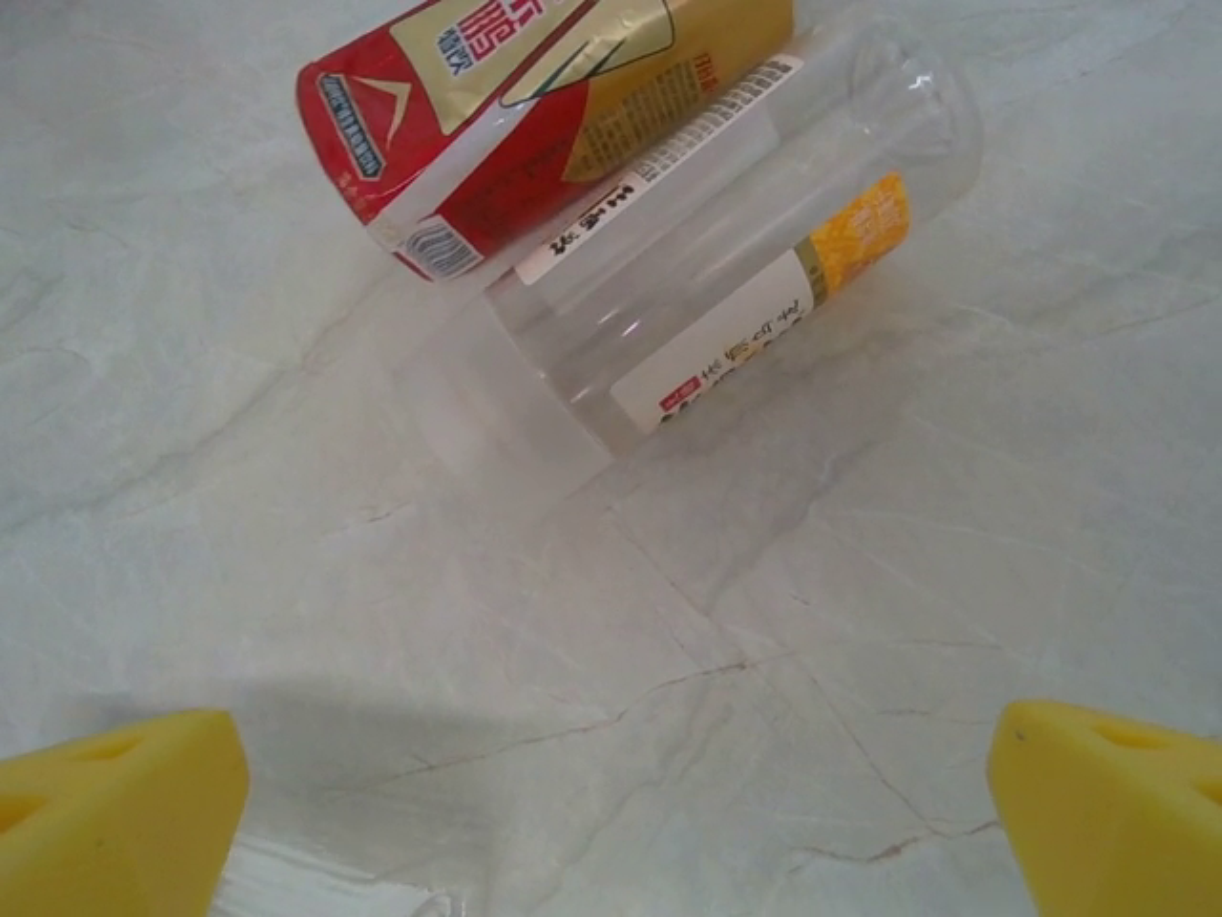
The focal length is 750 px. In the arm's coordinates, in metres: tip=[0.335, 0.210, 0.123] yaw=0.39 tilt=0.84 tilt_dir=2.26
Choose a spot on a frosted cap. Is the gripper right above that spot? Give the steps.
Frosted cap: pixel (493, 419)
Where the gripper would land: (752, 729)
Error right in the picture ≈ -0.049 m
Error up in the picture ≈ 0.072 m
Picture right, in the arm's axes = (cos(yaw), sin(yaw)) = (cos(0.39), sin(0.39)) = (0.925, 0.380)
Picture up, in the arm's axes = (-sin(yaw), cos(yaw)) = (-0.380, 0.925)
Move = error right × picture right + error up × picture up = -0.049 × (0.925, 0.380) + 0.072 × (-0.380, 0.925) = (-0.073, 0.048) m
Goal = tip + move = (0.335, 0.210) + (-0.073, 0.048) = (0.262, 0.258) m
Distance to move = √((-0.073)² + 0.048²) = 0.087 m
Lined up (within 0.02 m)? 0.087 ≥ 0.02, so no
